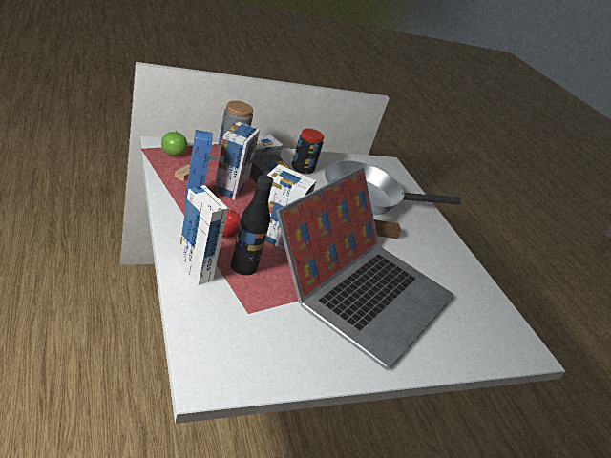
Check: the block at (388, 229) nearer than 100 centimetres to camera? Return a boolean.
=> False
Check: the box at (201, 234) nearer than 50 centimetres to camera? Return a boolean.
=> False
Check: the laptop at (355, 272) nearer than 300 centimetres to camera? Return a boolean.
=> True
